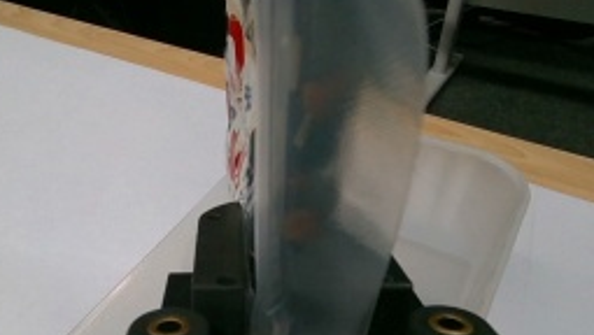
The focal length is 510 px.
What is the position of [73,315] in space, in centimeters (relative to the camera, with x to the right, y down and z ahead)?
(-12.5, 8.2, 26.3)

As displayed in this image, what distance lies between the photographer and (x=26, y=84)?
1.485ft

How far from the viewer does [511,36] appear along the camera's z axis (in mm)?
1883

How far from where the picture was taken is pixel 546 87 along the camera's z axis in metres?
1.65

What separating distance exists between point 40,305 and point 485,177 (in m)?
0.24

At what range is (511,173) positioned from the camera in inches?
8.87

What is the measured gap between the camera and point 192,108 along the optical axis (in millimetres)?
421

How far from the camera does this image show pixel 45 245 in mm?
302

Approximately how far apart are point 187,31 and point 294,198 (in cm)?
166.2

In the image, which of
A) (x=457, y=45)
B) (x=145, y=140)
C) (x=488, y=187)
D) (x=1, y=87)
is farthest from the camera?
(x=457, y=45)

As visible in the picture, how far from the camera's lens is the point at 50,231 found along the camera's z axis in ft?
1.02

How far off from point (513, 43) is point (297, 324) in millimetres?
1984

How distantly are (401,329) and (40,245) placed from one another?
287 millimetres

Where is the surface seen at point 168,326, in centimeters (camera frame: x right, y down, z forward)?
(-1.9, 2.3, 7.0)

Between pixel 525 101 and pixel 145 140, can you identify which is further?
pixel 525 101

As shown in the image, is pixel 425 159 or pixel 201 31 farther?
pixel 201 31

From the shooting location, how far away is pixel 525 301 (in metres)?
0.29

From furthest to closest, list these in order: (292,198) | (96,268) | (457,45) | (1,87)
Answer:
1. (457,45)
2. (1,87)
3. (96,268)
4. (292,198)

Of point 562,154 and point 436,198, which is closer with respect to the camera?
point 436,198

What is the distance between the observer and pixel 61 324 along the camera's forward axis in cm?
25.8

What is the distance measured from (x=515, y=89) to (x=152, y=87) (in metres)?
1.44

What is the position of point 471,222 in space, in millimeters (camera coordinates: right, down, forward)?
(82, 27, 250)

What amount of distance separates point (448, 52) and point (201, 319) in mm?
1684
